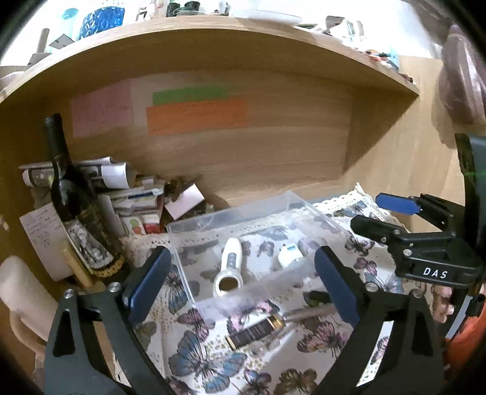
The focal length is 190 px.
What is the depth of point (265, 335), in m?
0.195
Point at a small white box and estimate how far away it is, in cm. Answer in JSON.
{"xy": [289, 255], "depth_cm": 28.2}
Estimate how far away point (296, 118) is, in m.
0.403
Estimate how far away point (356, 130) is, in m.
0.436
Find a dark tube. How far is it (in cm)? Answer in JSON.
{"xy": [258, 329], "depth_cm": 19.7}
